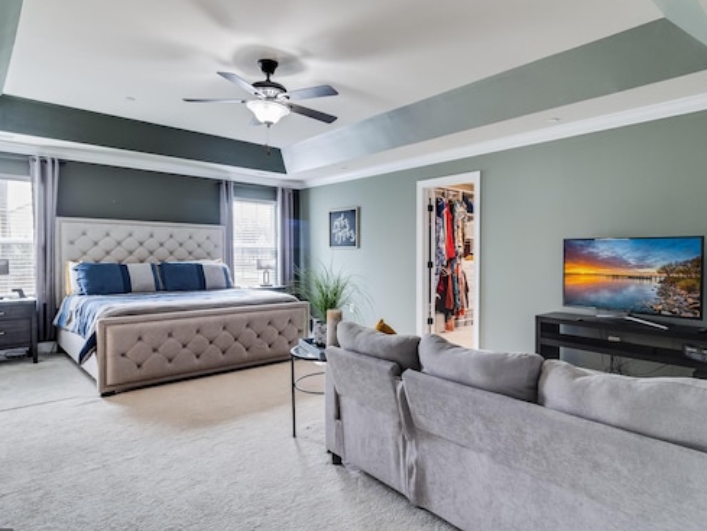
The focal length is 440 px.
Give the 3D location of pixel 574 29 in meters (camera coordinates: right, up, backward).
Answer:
(1.40, 1.49, -2.69)

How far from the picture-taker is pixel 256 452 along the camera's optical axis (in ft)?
9.34

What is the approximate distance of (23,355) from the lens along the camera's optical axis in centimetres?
531

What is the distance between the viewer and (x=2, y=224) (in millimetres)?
5273

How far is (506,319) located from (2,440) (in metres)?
4.25

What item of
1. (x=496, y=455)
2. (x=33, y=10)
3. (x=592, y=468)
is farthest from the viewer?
(x=33, y=10)

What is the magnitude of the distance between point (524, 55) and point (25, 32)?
11.0ft

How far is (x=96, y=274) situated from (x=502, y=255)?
4573 mm

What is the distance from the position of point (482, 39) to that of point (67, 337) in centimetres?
516

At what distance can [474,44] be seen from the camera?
2.94 meters

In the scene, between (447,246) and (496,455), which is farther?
(447,246)

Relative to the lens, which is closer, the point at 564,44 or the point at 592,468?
the point at 592,468

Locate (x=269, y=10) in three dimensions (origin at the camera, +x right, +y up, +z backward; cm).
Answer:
(-49, 150, -260)

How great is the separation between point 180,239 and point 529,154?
4.71 metres

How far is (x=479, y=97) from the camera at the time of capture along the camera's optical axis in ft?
12.8

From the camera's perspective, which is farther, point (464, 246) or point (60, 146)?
point (464, 246)

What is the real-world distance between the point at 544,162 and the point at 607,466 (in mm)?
3496

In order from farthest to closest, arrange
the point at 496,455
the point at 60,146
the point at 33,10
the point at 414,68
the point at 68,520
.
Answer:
the point at 60,146 > the point at 414,68 > the point at 33,10 > the point at 68,520 > the point at 496,455

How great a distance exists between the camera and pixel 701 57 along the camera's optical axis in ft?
8.84

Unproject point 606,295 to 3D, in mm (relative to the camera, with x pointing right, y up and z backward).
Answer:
(2145, -255, -3645)

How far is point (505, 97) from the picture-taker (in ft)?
12.3

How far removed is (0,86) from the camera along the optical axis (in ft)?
13.1

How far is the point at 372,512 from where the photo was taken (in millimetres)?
2180
